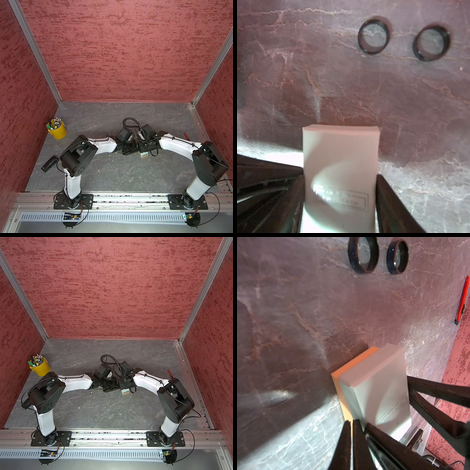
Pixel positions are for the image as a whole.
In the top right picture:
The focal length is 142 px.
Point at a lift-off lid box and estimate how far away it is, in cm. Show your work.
Position in the image: (341, 147)
Opposite edges: (304, 178), (376, 180)
Size in pixels = sqrt((376 - 304)^2 + (180 - 178)^2) = 72 px
True size ≈ 4.6 cm
Depth = focal length * true size / size in pixels = 142 * 4.6 / 72 = 9.1 cm
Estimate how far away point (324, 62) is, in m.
0.119
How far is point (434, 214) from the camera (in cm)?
12.3
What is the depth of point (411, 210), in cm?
12.5
